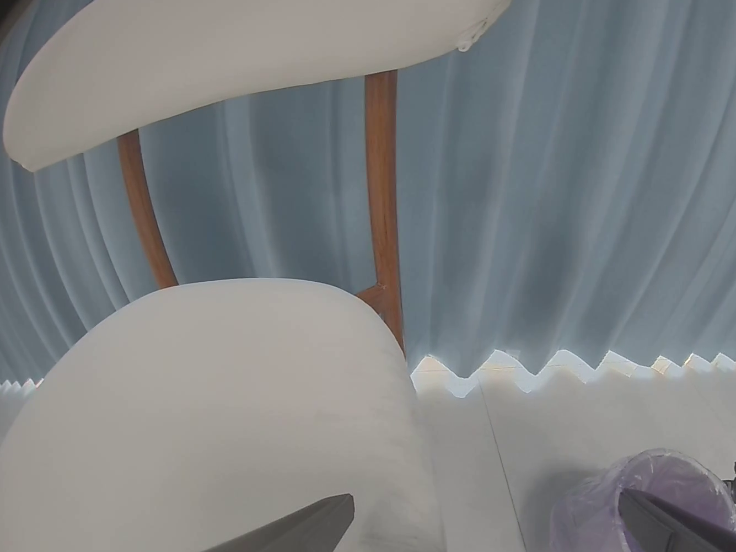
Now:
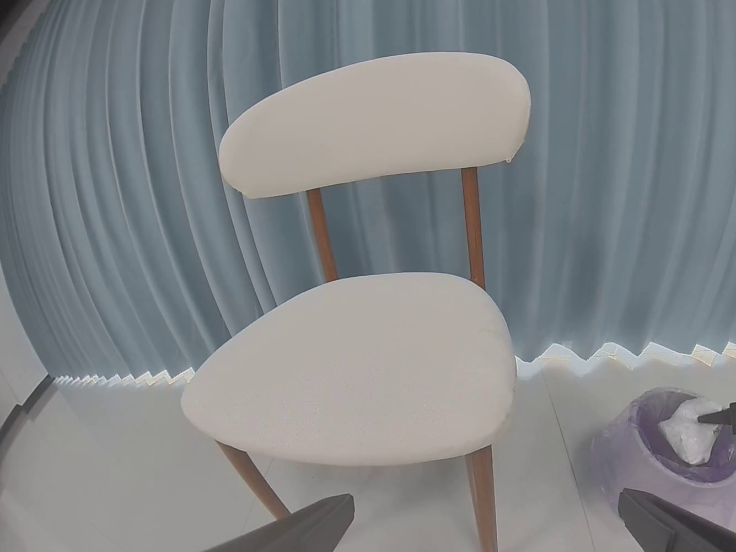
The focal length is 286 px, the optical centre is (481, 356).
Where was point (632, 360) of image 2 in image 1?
[587, 373]
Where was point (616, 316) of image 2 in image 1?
[575, 321]
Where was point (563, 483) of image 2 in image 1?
[510, 551]
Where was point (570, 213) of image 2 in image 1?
[537, 186]
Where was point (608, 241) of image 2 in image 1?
[586, 232]
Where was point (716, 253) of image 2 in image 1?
[702, 260]
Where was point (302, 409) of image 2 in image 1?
out of view
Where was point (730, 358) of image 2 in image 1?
[689, 369]
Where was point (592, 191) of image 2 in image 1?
[573, 160]
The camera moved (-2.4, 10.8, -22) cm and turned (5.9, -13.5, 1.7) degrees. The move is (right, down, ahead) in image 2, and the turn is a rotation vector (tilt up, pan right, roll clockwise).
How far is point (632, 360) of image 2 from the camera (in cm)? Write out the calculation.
Same point in image 1: (587, 373)
Lens distortion: too large to triangulate
Depth ~ 98.4 cm
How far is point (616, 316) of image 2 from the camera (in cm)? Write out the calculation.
Same point in image 1: (575, 321)
Lens distortion: too large to triangulate
Depth ~ 94.0 cm
